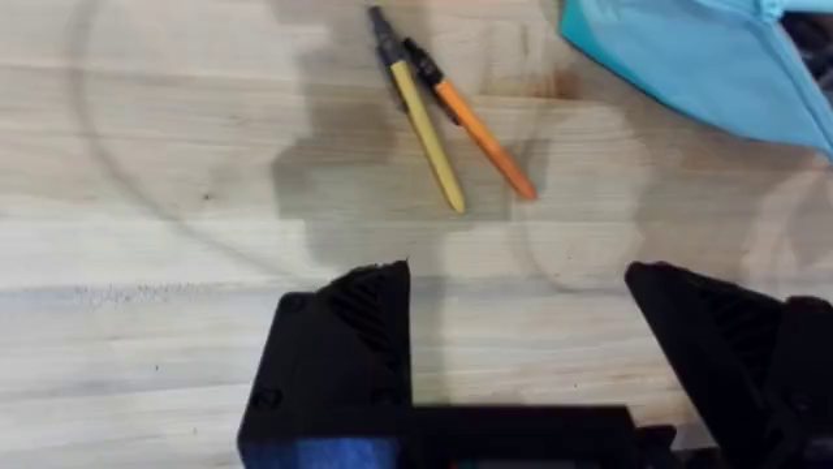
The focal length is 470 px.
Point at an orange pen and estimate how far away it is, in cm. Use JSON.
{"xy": [430, 72], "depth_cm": 29.8}
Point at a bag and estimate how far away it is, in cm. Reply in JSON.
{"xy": [707, 52], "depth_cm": 27.0}
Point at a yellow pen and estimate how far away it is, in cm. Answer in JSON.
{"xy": [392, 52], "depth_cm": 28.9}
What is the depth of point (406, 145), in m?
0.322
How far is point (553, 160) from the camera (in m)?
0.349
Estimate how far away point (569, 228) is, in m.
0.375
